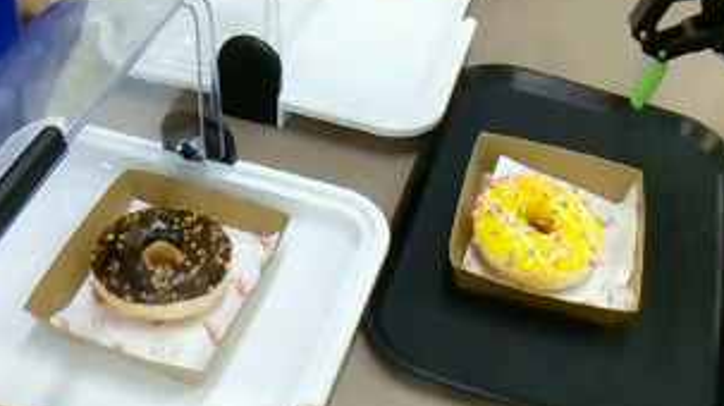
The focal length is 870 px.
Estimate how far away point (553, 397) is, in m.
0.535
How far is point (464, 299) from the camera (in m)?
0.585
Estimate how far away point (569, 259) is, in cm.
56.1
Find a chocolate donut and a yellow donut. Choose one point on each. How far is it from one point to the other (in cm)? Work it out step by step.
Chocolate donut: pixel (161, 259), depth ~ 57.2 cm
Yellow donut: pixel (538, 235), depth ~ 57.3 cm
Gap across the image ~ 25.7 cm
Depth gap = 57.3 - 57.2 = 0.1 cm
Distance = sqrt(gap across the image**2 + depth gap**2) = sqrt(25.7**2 + 0.1**2) = 25.7 cm
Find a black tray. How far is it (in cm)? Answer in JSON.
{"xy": [651, 383], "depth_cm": 54.1}
